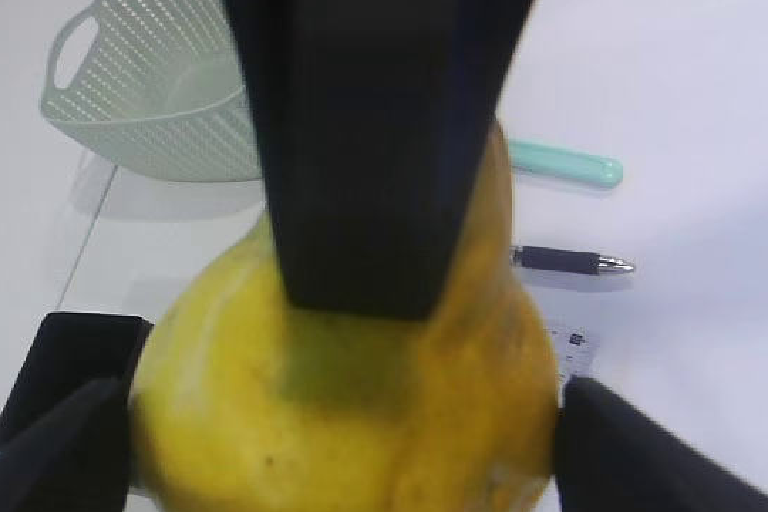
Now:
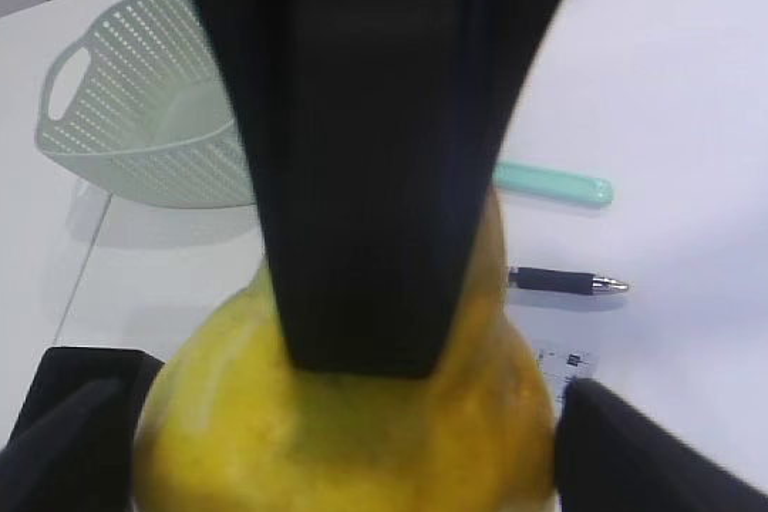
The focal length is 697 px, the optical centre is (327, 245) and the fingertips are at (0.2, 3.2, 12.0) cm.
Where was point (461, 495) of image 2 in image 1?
[455, 441]
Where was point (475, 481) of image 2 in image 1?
[470, 427]
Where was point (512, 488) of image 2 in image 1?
[509, 440]
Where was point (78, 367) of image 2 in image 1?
[77, 329]
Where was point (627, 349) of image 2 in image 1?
[631, 329]
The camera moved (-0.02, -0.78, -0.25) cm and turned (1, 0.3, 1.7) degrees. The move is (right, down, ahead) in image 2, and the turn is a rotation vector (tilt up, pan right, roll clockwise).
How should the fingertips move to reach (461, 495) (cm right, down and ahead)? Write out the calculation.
Match in image 1: (455, 441)
Lens distortion: small
Without the rotation = (455, 441) rotated by (-1, -0.3, -1.7) degrees = (458, 450)
Shift in y = 450 − 495 = -45 px
Pixels from centre = 450 − 245 = 205 px
Depth = (focal length × move down − pixels from centre × move ahead) ÷ shift = (697 × (-0.78) − 205 × (-0.25)) ÷ (-45) = (-543.66 − (-51.25)) ÷ (-45) = -492.41 ÷ (-45) = 10.9 cm
Right of the camera = (x − centre x) × depth ÷ focal length = (461 − 327) × 10.9 ÷ 697 = 2.1 cm
Down from the camera = (y − centre y) × depth ÷ focal length = (495 − 245) × 10.9 ÷ 697 = 3.9 cm
Offset = (right, down, depth) − fingertips = (2.1, 3.9, 10.9) − (0.2, 3.2, 12.0) = (1.9, 0.7, -1.1) cm
Is that point where the fingertips would close? yes
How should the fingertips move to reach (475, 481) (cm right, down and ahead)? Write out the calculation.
Match in image 1: (470, 427)
Lens distortion: small
Without the rotation = (470, 427) rotated by (-1, -0.3, -1.7) degrees = (472, 436)
Shift in y = 436 − 481 = -45 px
Pixels from centre = 436 − 245 = 191 px
Depth = (focal length × move down − pixels from centre × move ahead) ÷ shift = (697 × (-0.78) − 191 × (-0.25)) ÷ (-45) = (-543.66 − (-47.75)) ÷ (-45) = -495.91 ÷ (-45) = 11.0 cm
Right of the camera = (x − centre x) × depth ÷ focal length = (475 − 327) × 11.0 ÷ 697 = 2.3 cm
Down from the camera = (y − centre y) × depth ÷ focal length = (481 − 245) × 11.0 ÷ 697 = 3.7 cm
Offset = (right, down, depth) − fingertips = (2.3, 3.7, 11.0) − (0.2, 3.2, 12.0) = (2.1, 0.5, -1.0) cm
Is that point where the fingertips would close? maybe
